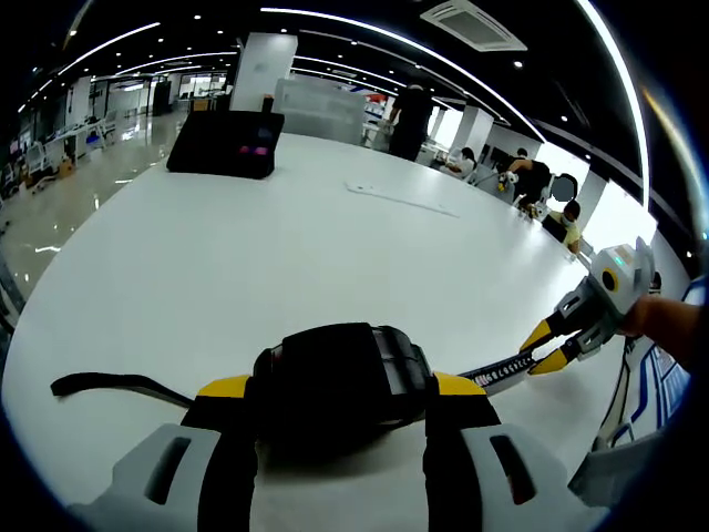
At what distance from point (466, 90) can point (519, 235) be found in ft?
18.38

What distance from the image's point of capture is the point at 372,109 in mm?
5313

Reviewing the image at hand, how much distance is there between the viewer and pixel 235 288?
0.20 metres

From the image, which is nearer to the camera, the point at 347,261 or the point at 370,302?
the point at 370,302

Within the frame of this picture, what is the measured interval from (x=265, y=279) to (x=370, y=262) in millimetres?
132

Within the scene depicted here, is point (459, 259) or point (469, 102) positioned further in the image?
point (469, 102)

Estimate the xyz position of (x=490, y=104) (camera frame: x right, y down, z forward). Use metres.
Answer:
(3.563, -4.136, 3.989)

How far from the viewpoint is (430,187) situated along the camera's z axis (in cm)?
73.4

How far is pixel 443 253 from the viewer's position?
0.37 meters

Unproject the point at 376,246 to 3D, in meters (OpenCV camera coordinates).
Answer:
(0.038, -0.031, 0.323)

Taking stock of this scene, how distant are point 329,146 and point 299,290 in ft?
2.52

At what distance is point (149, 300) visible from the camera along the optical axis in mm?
158

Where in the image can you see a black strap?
(100, 384)

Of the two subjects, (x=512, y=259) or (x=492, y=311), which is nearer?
(x=492, y=311)

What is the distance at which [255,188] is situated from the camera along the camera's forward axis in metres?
0.37

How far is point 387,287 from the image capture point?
26.3 cm

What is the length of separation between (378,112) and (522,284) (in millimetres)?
6611

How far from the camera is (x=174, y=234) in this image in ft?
0.76
